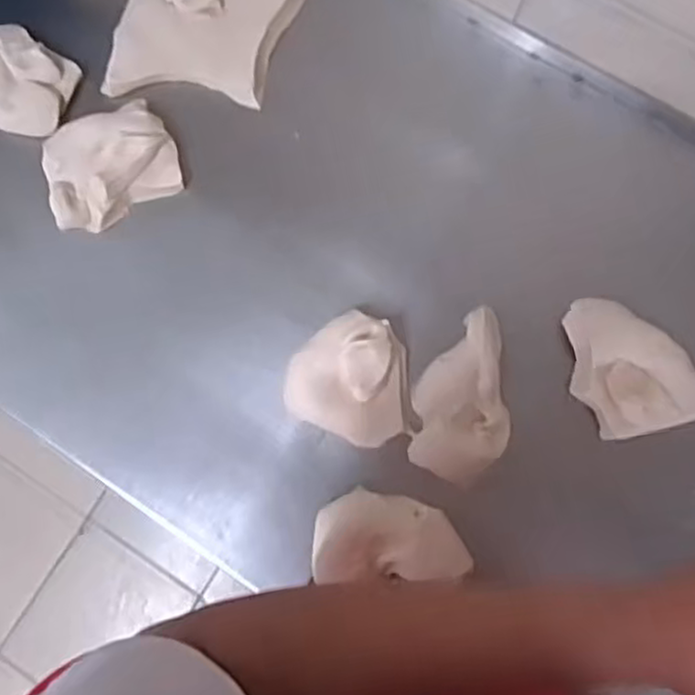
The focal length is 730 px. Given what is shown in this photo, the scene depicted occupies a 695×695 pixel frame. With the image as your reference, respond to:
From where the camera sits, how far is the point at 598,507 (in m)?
0.740

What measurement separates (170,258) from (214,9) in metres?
0.270

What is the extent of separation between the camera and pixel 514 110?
2.503 feet

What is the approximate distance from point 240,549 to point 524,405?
311 mm

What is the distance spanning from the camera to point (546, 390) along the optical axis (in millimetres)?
757

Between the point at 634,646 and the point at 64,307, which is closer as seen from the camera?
the point at 634,646

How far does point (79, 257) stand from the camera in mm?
728

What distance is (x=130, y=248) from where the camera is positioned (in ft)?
2.409

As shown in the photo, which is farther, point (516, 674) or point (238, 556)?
point (238, 556)

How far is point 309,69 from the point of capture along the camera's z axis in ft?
2.471

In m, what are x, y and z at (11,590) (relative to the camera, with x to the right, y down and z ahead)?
(-0.670, 0.472, 1.489)

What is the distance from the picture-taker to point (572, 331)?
708mm

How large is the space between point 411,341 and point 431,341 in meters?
0.020

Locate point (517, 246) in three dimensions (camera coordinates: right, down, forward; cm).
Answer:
(18.0, -11.2, 77.7)

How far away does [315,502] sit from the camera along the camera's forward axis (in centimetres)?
71.6

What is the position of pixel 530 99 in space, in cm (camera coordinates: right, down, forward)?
(19.5, -26.9, 76.0)

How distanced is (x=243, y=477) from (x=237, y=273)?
20.3cm

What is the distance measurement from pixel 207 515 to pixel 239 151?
36.5 centimetres

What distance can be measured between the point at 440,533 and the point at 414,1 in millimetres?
544

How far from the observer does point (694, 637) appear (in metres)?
0.366
